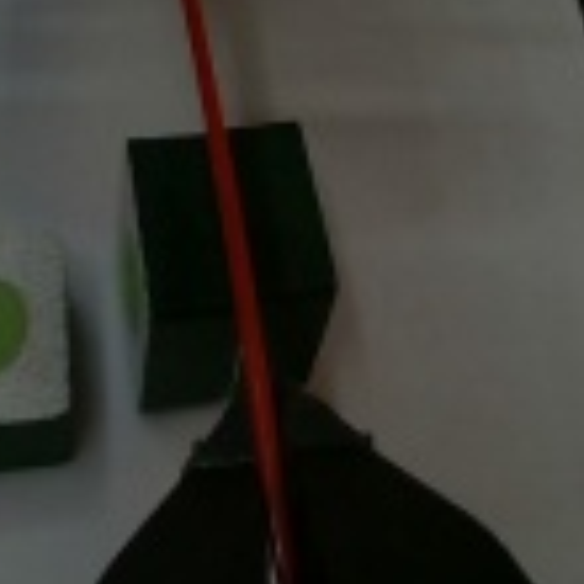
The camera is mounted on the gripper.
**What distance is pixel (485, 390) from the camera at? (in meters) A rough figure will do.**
0.22 meters

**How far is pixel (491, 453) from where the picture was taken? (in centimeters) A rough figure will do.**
21 centimeters

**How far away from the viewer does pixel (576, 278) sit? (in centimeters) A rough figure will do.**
24 centimeters

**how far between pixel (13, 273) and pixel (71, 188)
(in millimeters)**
43 millimeters

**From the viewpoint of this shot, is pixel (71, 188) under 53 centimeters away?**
yes

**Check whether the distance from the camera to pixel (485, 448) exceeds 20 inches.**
no

